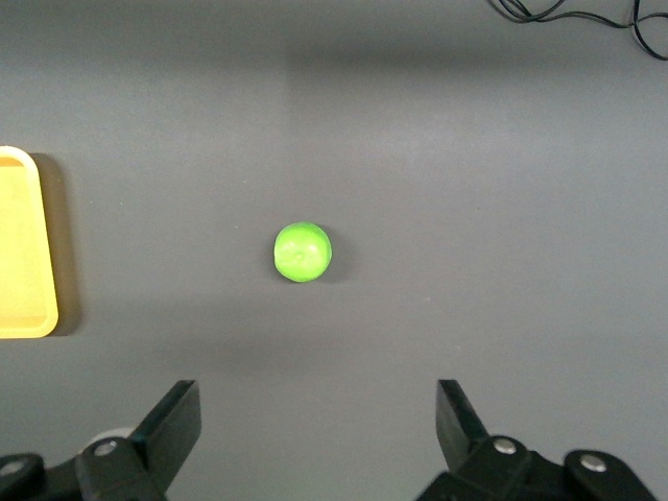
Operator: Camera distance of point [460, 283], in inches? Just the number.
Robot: 22.8
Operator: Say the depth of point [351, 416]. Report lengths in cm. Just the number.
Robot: 61.6
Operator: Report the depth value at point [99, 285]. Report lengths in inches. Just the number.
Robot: 23.2
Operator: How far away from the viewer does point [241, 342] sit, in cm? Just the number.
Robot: 59.9
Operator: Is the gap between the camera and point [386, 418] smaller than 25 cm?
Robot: no
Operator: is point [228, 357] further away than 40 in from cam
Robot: no
